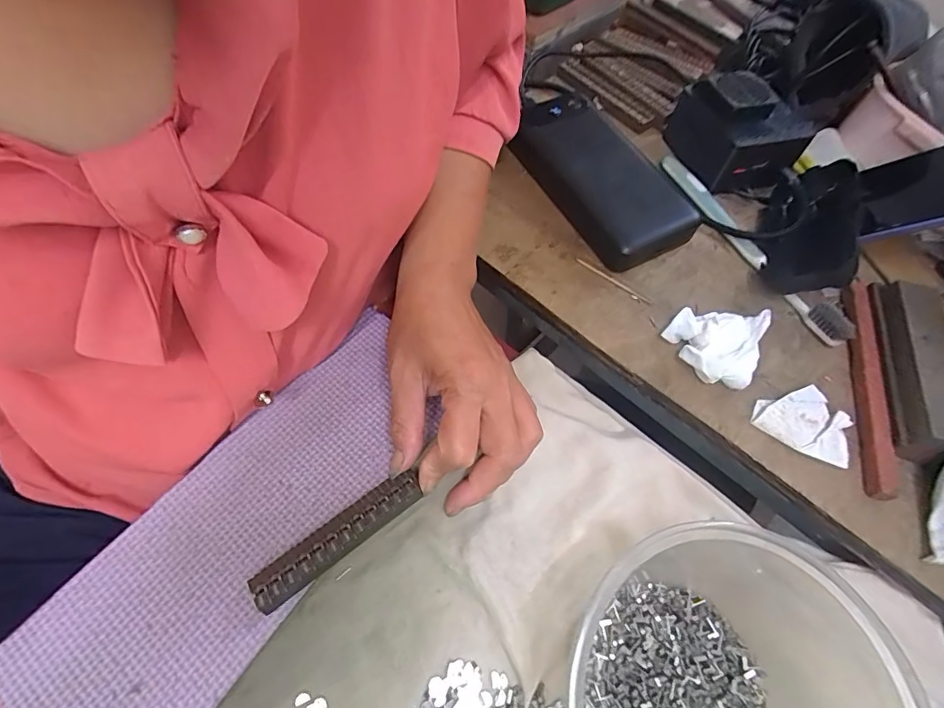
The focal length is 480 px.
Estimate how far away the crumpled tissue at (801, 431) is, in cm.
28.2
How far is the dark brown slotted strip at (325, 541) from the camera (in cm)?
25.4
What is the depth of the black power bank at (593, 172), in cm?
35.6
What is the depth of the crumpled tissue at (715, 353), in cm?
29.2
